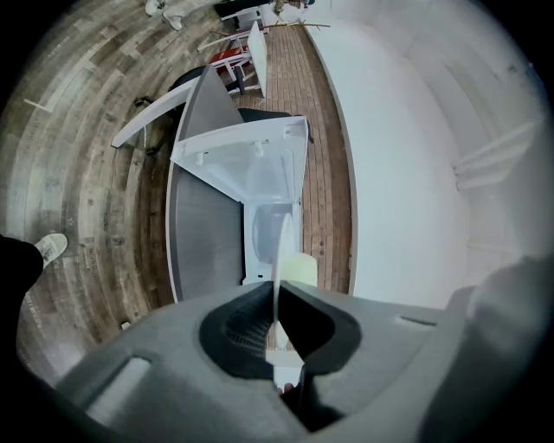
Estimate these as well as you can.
What distance separates pixel column 219, row 143 from the camera, in inches? 7.2
distance camera pixel column 338, row 146
I need it in inches. 38.6
Work out how far pixel column 318, row 119 is from the camera's viewpoint. I need it in inches. 39.8
